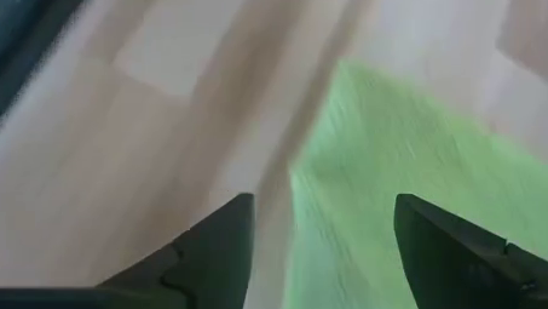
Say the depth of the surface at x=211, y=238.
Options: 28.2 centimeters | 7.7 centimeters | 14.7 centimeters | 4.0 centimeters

7.7 centimeters

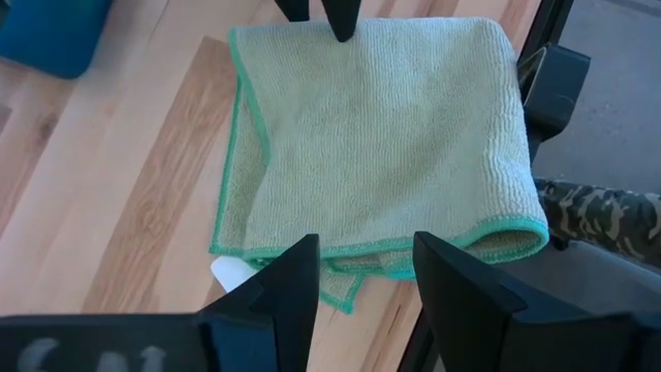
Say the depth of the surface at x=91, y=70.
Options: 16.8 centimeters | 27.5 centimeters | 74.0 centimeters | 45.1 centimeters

27.5 centimeters

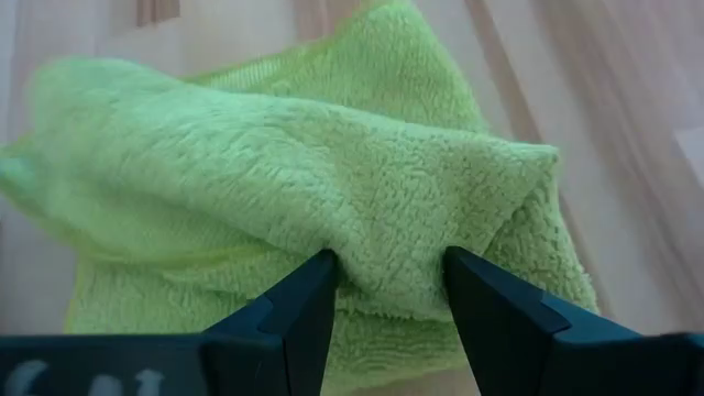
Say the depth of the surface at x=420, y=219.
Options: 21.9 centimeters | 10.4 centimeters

10.4 centimeters

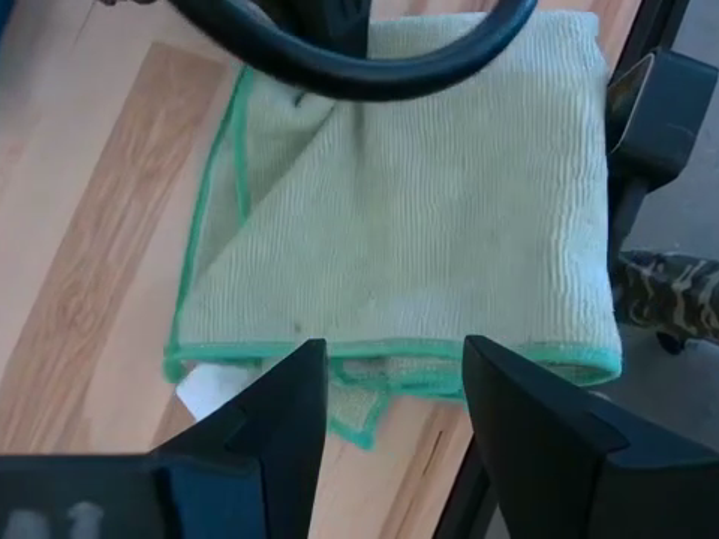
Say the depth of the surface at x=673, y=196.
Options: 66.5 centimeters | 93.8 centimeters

93.8 centimeters

